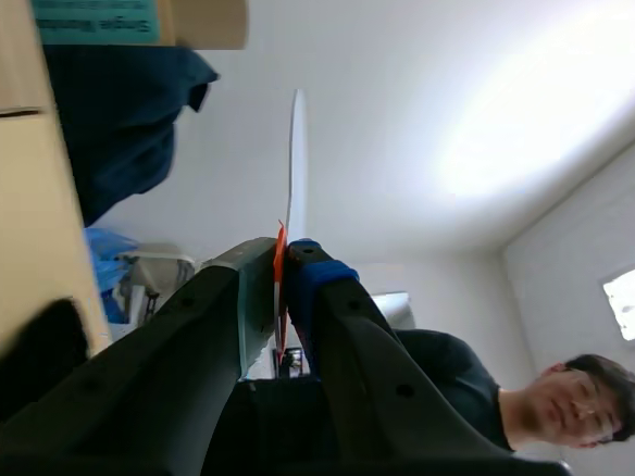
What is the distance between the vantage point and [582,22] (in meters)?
1.12

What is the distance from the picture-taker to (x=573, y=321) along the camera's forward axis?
2.04 m

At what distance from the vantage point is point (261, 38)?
3.520 ft

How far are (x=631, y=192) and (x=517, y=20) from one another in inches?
39.78

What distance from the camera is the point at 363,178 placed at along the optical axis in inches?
67.07

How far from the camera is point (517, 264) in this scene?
243.1 cm

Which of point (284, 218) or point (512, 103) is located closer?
point (512, 103)

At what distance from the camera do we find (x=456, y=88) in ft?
4.24

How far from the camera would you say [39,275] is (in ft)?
0.58

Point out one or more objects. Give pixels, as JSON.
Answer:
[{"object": "person", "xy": [556, 410]}]

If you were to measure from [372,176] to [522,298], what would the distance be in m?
1.34

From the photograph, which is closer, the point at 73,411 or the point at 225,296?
the point at 73,411

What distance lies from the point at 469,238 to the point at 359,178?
3.149 ft

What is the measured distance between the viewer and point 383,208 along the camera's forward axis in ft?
6.33

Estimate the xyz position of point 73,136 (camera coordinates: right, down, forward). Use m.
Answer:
(-0.279, -0.116, 0.487)

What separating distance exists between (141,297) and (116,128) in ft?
6.54

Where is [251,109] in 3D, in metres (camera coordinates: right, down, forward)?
(-0.198, -0.389, 1.289)

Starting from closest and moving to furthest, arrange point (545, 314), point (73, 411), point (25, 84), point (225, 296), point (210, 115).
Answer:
point (73, 411), point (225, 296), point (25, 84), point (210, 115), point (545, 314)
